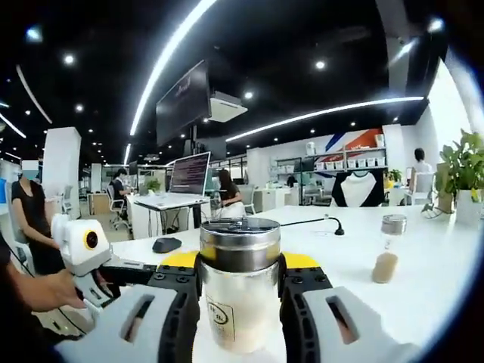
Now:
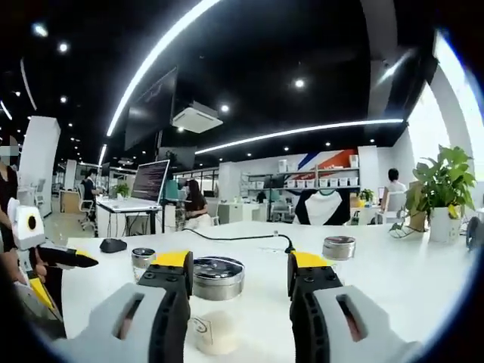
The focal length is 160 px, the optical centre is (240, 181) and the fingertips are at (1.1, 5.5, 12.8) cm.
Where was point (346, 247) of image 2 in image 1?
[400, 223]
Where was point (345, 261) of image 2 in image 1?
[399, 235]
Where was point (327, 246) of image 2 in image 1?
[385, 222]
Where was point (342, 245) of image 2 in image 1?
[397, 221]
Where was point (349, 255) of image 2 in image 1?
[402, 230]
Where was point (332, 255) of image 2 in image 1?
[390, 230]
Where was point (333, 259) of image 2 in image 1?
[390, 233]
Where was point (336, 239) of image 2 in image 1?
[393, 217]
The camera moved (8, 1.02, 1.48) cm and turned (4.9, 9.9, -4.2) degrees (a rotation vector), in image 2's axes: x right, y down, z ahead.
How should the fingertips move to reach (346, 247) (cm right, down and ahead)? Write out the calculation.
In image 1: (400, 223)
Lens distortion: too large to triangulate
Depth: about 17.0 cm
Right of the camera: about 14.5 cm
Down from the camera: about 9.1 cm
From the fingertips = (right, down, depth) - fingertips = (14.5, 9.1, 17.0) - (1.1, 5.5, 12.8) = (13.4, 3.6, 4.2) cm
Is that point where the fingertips would close? no
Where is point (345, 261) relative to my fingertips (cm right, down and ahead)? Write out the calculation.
In image 1: (399, 235)
Lens distortion: too large to triangulate
Depth: about 16.6 cm
Right of the camera: about 14.8 cm
Down from the camera: about 11.2 cm
From the fingertips = (right, down, depth) - fingertips = (14.8, 11.2, 16.6) - (1.1, 5.5, 12.8) = (13.7, 5.7, 3.8) cm
Is that point where the fingertips would close? no
